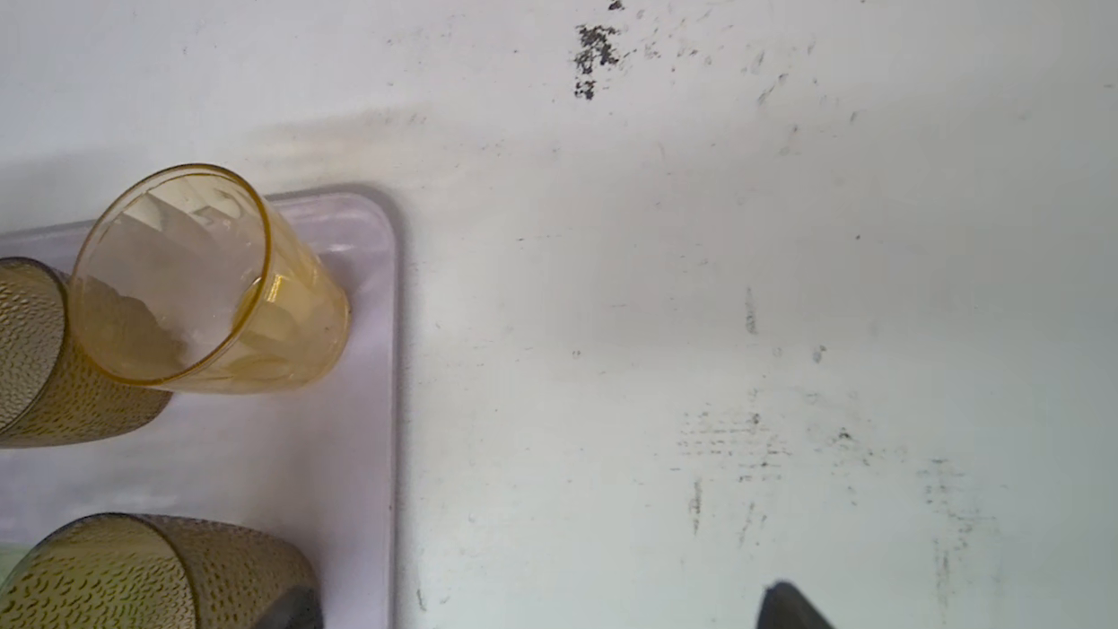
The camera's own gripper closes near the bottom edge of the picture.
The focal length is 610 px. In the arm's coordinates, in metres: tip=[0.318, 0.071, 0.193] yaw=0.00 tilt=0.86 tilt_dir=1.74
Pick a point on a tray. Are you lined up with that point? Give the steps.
Tray: pixel (283, 461)
Spot straight below the gripper: (613, 553)
Offset right in the image ≈ -0.156 m
Offset up in the image ≈ 0.038 m
Image right, in the arm's axes = (cos(yaw), sin(yaw)) = (cos(0.00), sin(0.00)) = (1.000, 0.000)
Image up, in the arm's axes = (-sin(yaw), cos(yaw)) = (0.000, 1.000)
Move = offset right × image right + offset up × image up = -0.156 × (1.000, 0.000) + 0.038 × (0.000, 1.000) = (-0.156, 0.038) m
Target = tip + move = (0.318, 0.071) + (-0.156, 0.038) = (0.162, 0.109) m
Length of the move = √((-0.156)² + 0.038²) = 0.161 m
Lined up (within 0.02 m)? 0.161 ≥ 0.02, so no
